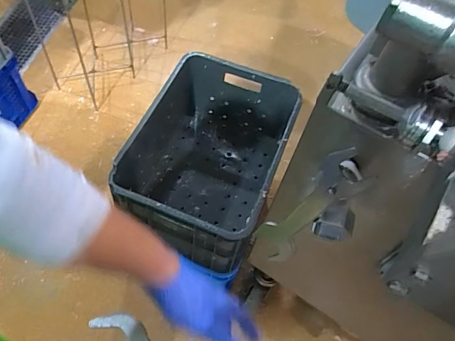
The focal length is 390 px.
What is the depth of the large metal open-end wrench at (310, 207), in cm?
57.0
